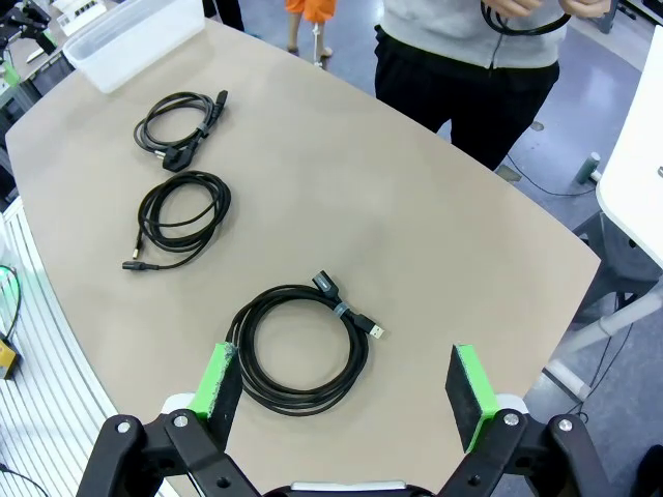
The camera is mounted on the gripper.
I wonder if point (539, 247) is further away from the camera than point (569, 161).
no
Which is closer to the camera if you compare point (256, 170) and point (80, 80)? Tell me briefly.
Going with point (256, 170).
Could you estimate how far point (483, 406) is from the camera? Report lengths in cm. A rough figure will do. Answer in a sentence.
That's 10 centimeters.
I'd like the distance from the camera to point (175, 215). Report lengths in cm. A rough figure will do. Answer in a sentence.
I'd say 52 centimeters.
